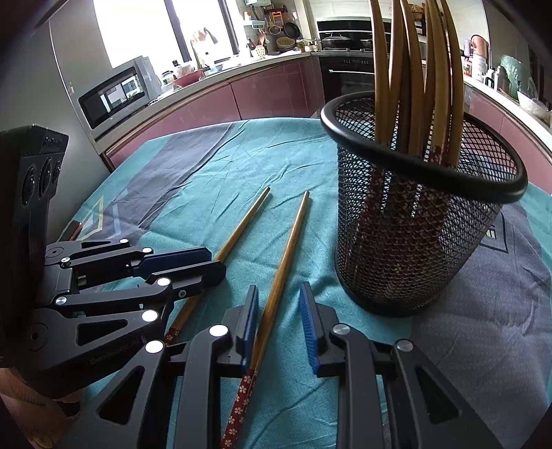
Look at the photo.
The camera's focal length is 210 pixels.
Measured from the camera, pixel x=155, y=279 is 10.7 centimetres away.
A string stretched from pixel x=117, y=138 to pixel x=114, y=172 would measure 25.6 centimetres.
From the viewpoint of this photo, pixel x=411, y=135 is 7.8 centimetres away.
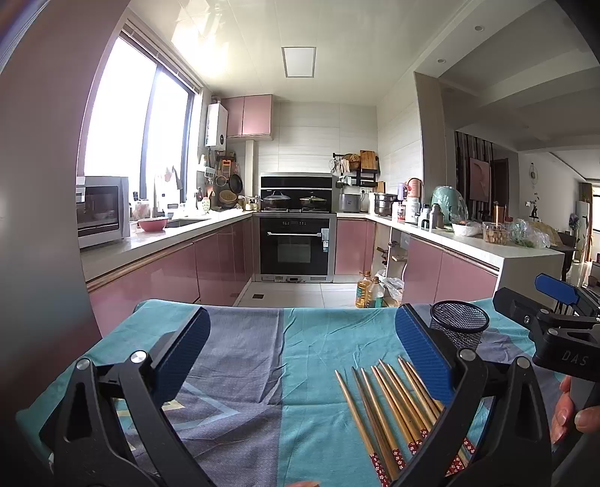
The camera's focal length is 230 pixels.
Measured from the camera, pixel x=405, y=225 is 143.7 centimetres away.
A string stretched from pixel x=317, y=156 to pixel x=343, y=391 would measure 291.8 centimetres.
From the viewpoint of this photo, pixel x=372, y=194 is 242.1 centimetres away.
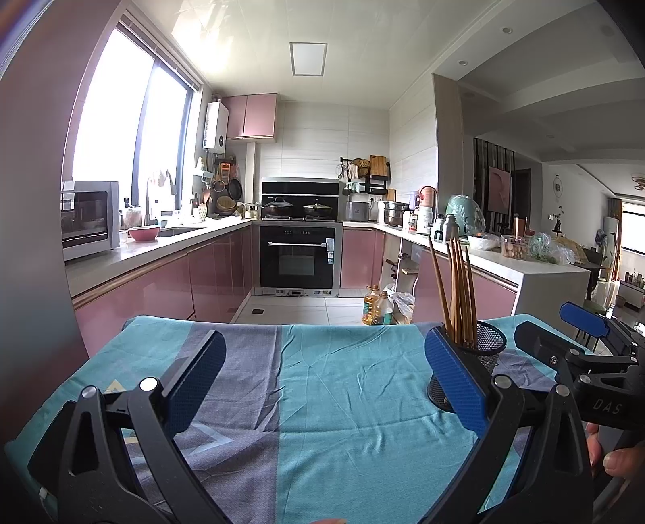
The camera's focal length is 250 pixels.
Measured from the camera, pixel x=271, y=113 is 239.6 centimetres away.
A string stretched from pixel x=369, y=306 to pixel x=271, y=113 would measure 227.2 centimetres.
From the viewpoint of this photo, pixel x=371, y=78 is 194.7 centimetres away.
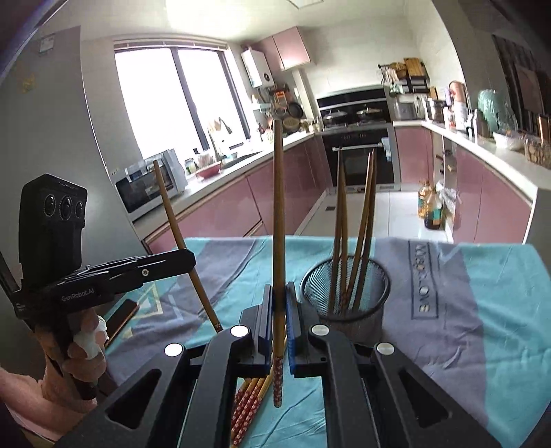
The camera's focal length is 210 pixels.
Measured from the camera, pixel x=354, y=171 is 221.9 centimetres away.
A string stretched from pixel x=312, y=123 to pixel x=163, y=284 would measure 262.2 centimetres.
From the viewpoint of this photo, pixel x=357, y=141 is 199.0 centimetres away.
